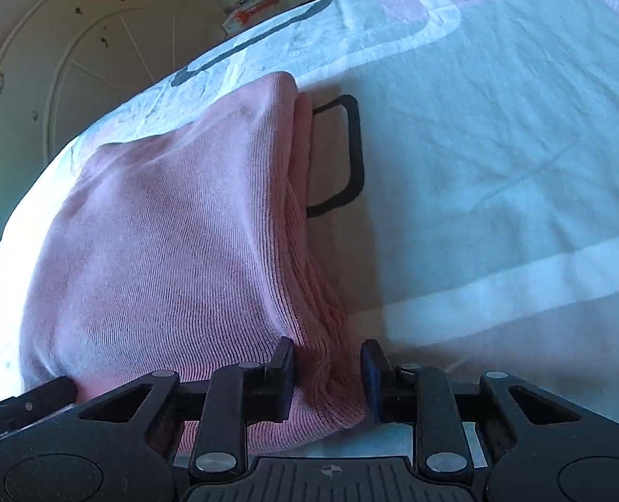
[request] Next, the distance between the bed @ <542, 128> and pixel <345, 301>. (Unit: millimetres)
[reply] 133 mm.
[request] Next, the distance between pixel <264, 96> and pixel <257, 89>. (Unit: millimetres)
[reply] 18 mm.
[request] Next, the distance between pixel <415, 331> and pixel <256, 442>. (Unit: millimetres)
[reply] 74 mm.
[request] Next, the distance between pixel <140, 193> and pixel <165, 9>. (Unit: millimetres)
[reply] 1703 mm.
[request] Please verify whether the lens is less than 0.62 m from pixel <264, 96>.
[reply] Yes.
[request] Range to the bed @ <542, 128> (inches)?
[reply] 6.6 in.
